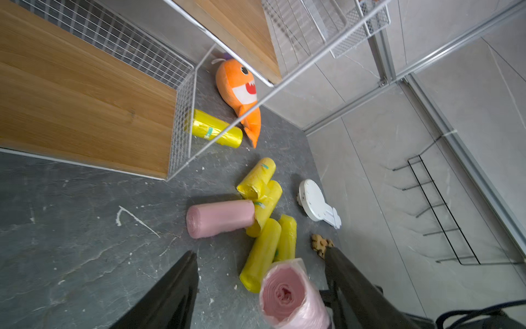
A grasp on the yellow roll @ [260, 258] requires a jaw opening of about 4.6 cm.
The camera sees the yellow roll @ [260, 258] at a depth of 35.0 cm.
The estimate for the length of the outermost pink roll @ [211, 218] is 13.1 cm.
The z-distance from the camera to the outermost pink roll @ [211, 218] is 30.4 cm.
